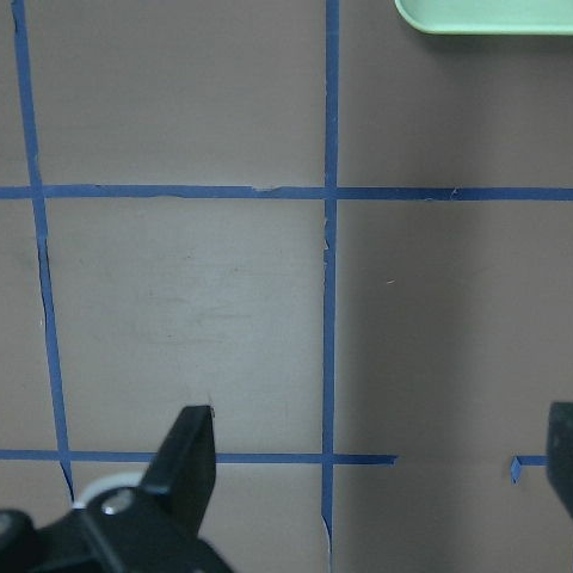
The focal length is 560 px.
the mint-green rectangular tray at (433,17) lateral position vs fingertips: right by 0.052 m
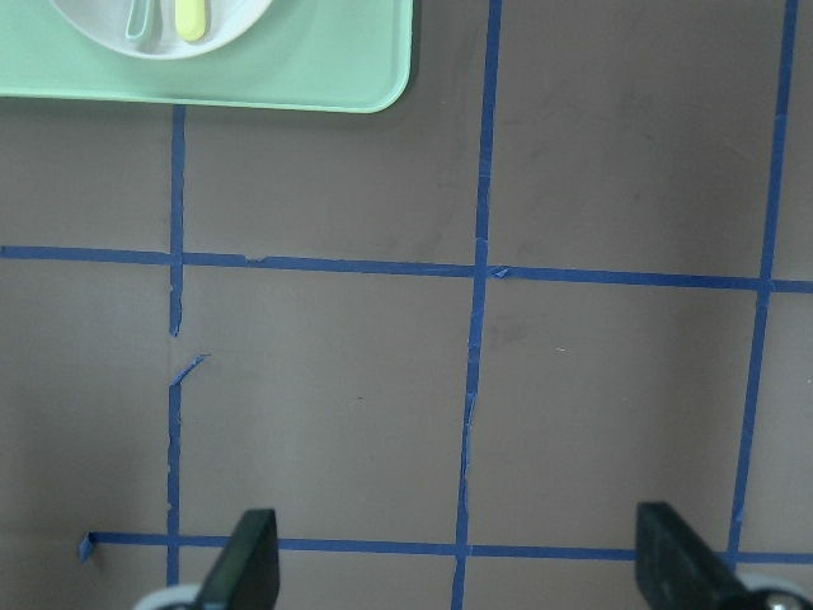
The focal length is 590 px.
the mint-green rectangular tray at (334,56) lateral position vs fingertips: left by 0.072 m
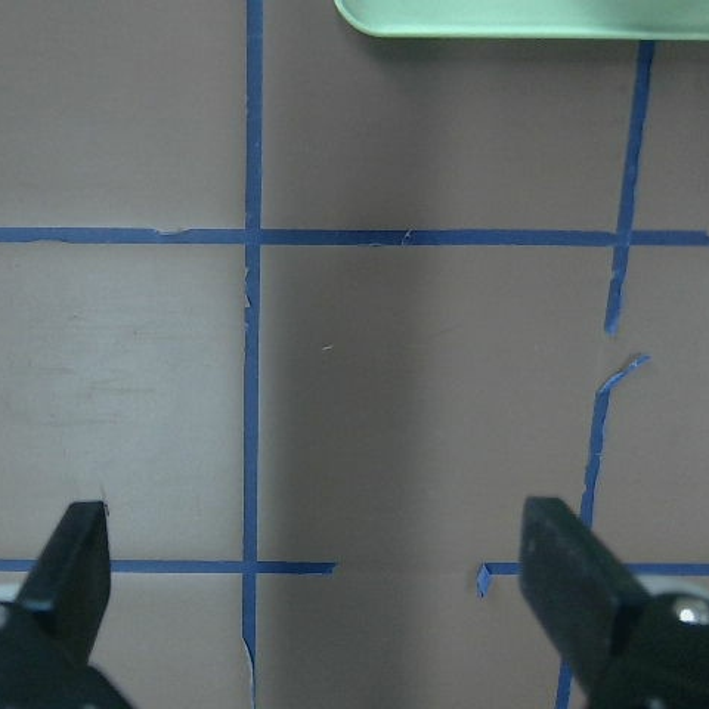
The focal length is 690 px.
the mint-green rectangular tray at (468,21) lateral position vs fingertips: right by 0.104 m
